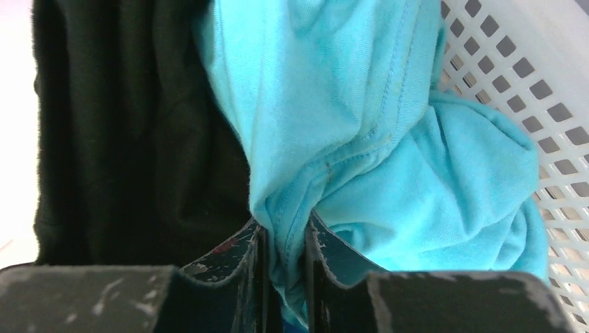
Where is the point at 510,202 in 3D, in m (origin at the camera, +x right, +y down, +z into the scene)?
(0.093, 0.015, 0.129)

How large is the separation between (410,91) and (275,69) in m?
0.060

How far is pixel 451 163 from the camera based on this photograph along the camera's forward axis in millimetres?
136

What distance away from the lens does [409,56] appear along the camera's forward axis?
0.125m

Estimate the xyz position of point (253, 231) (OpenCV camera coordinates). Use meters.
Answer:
(-0.014, 0.022, 0.103)

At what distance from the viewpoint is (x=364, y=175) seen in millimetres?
136

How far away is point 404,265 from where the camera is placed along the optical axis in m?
0.149

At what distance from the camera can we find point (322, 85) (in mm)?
114

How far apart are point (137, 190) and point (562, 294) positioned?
23.4cm

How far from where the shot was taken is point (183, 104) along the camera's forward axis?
0.139 metres

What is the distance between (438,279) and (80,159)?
0.509 ft

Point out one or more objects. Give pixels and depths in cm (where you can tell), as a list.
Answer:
- white mesh basket [527,83]
- turquoise t-shirt [361,139]: 12.6 cm
- black t-shirt [125,139]: 14.3 cm

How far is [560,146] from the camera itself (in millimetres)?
118

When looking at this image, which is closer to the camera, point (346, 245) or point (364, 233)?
point (346, 245)

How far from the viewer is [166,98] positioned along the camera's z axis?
0.461 feet

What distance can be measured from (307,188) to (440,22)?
9.7 centimetres

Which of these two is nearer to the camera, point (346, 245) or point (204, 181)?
point (346, 245)

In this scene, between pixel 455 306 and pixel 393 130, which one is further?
pixel 393 130
